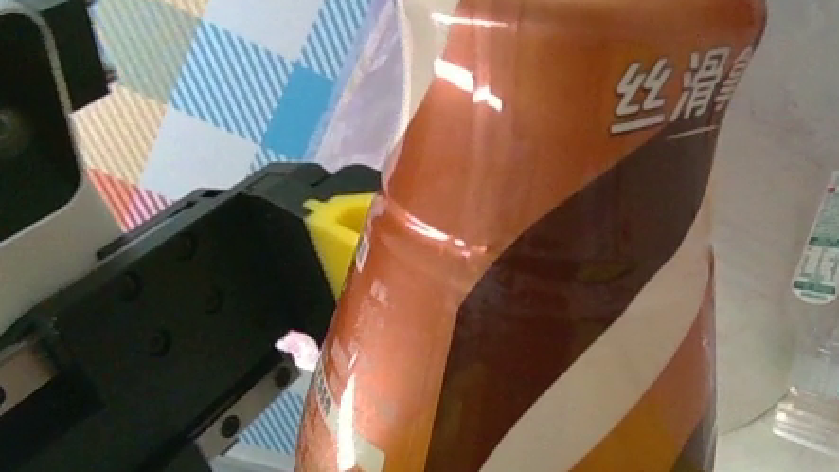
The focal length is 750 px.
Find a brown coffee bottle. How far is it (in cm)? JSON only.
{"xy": [531, 313], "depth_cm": 7.0}
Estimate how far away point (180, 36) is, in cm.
65.1
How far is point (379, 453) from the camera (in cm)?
7.7
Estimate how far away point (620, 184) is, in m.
0.069
